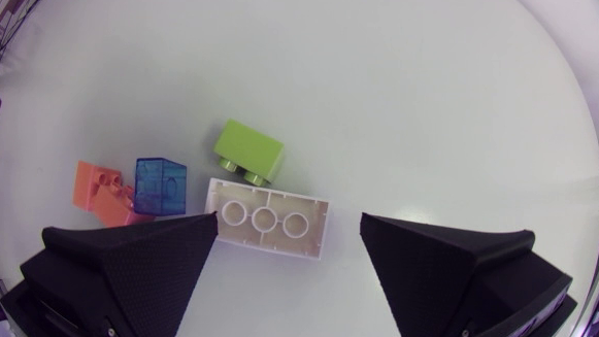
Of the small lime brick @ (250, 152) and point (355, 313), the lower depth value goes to the small lime brick @ (250, 152).
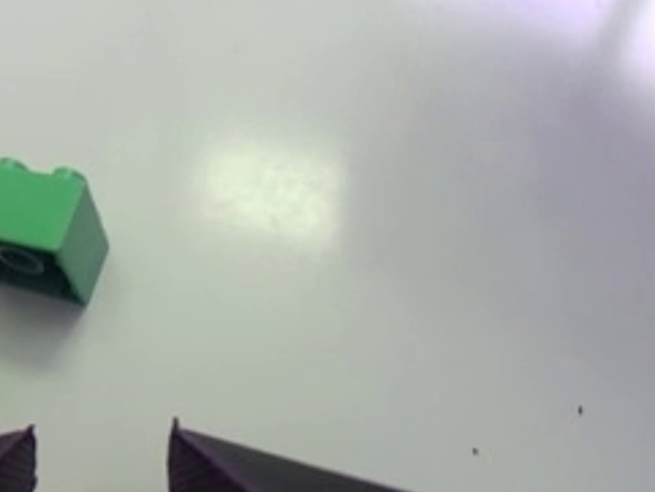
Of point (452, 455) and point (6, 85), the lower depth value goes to point (452, 455).
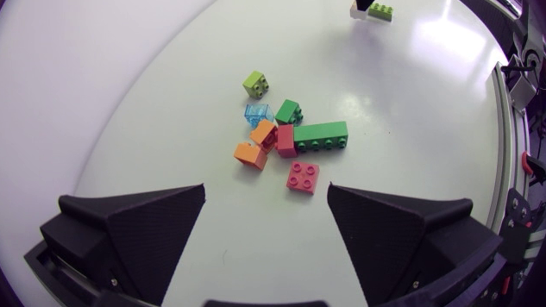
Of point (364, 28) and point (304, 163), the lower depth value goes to point (304, 163).
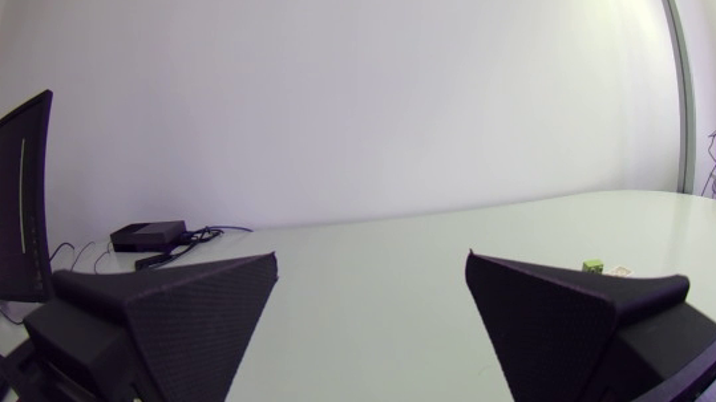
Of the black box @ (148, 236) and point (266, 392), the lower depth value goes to point (266, 392).
